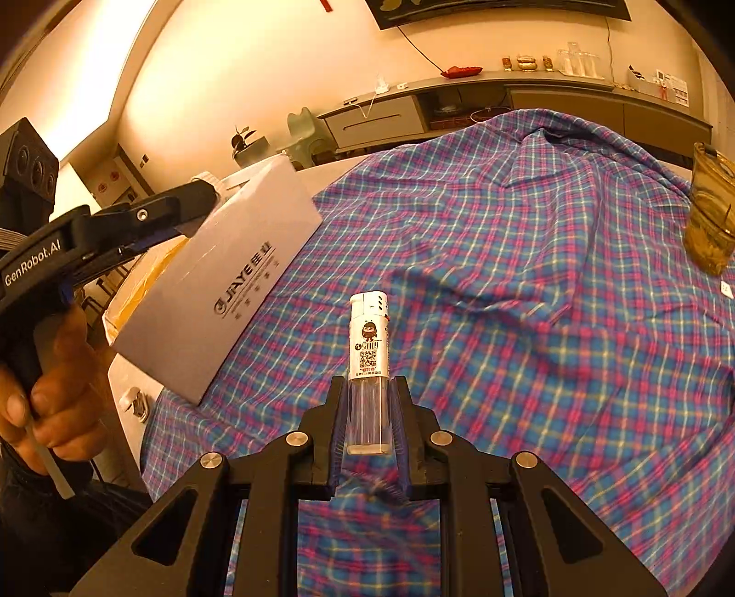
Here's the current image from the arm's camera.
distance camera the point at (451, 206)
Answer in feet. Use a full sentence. From the viewpoint of this photo, the point at (451, 206) is 1.0 feet away.
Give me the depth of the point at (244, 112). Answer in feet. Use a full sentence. From where the picture was taken, the point at (244, 112) is about 6.3 feet away.
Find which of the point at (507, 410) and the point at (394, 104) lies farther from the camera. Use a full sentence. As for the point at (507, 410) and the point at (394, 104), the farther away is the point at (394, 104).
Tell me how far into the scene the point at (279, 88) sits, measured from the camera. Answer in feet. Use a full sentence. The camera is separated from the point at (279, 88) by 5.3 feet.
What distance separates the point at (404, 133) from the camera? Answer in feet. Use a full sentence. The camera sees the point at (404, 133) at a depth of 4.4 feet.
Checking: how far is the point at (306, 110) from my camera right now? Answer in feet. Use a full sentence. Relative to the camera, the point at (306, 110) sits at a depth of 5.5 feet.
